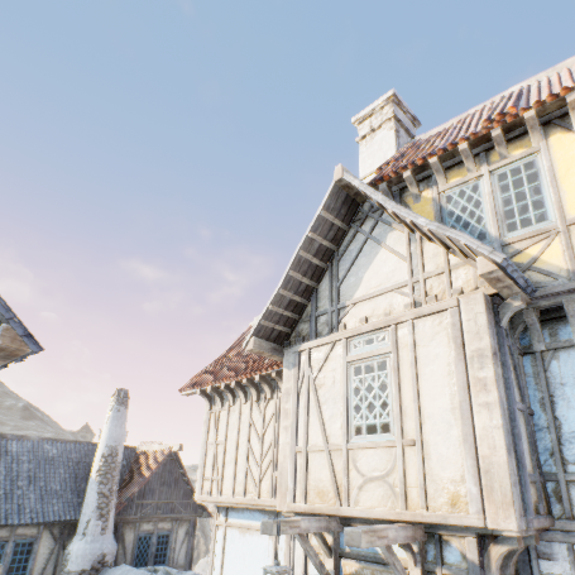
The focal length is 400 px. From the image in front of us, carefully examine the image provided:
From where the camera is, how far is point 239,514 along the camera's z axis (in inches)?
389

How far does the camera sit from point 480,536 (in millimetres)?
4609

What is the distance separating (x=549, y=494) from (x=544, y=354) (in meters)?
1.95

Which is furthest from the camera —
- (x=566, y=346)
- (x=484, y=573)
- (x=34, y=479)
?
(x=34, y=479)

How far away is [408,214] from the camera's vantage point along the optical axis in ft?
20.8

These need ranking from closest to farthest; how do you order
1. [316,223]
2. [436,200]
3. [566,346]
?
[566,346] < [436,200] < [316,223]

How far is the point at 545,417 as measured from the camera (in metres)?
5.37

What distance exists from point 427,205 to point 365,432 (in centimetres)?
421

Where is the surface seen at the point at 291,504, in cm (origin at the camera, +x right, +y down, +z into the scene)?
(7, 373, 655)

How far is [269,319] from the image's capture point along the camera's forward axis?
813cm

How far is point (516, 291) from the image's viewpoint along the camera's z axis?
5.34 meters

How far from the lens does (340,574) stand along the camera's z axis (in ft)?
18.6

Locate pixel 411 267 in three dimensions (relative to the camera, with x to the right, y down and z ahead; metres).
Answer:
(2.11, -0.31, 6.83)

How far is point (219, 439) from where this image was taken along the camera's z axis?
10.6 meters

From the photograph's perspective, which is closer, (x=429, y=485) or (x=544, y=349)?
(x=429, y=485)

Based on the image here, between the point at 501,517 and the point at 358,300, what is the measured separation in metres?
4.11

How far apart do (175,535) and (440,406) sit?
54.2 ft

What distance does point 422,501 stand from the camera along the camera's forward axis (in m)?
5.00

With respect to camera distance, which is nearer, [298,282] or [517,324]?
[517,324]

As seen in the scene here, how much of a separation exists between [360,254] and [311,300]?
1.38 m

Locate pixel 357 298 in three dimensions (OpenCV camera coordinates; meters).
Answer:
(1.31, 0.24, 7.47)

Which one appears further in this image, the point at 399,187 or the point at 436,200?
the point at 399,187

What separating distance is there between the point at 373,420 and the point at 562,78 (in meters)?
7.67
